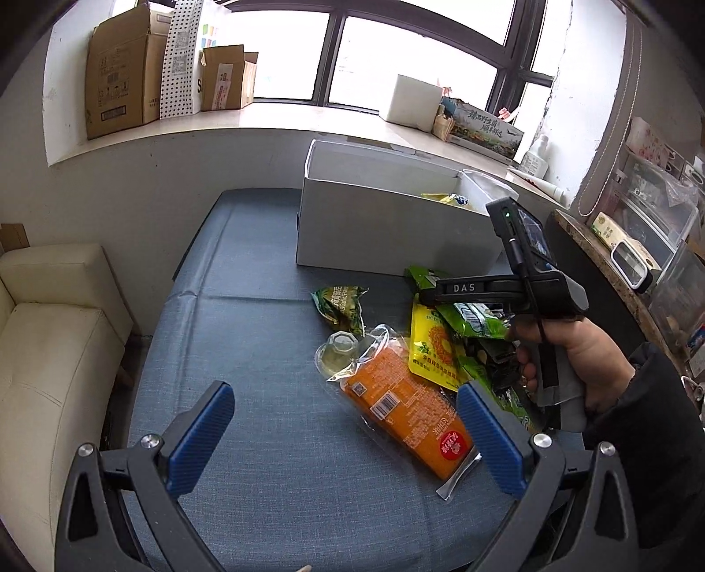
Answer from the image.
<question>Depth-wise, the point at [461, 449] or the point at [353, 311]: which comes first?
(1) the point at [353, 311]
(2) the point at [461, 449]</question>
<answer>(2) the point at [461, 449]</answer>
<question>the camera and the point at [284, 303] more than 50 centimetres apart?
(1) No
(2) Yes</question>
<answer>(1) No</answer>
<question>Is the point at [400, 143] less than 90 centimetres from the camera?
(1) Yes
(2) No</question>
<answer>(1) Yes</answer>
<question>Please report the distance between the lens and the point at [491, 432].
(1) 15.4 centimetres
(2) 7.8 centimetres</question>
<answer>(2) 7.8 centimetres</answer>
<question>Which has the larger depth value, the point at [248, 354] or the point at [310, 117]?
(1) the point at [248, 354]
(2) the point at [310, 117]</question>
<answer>(2) the point at [310, 117]</answer>
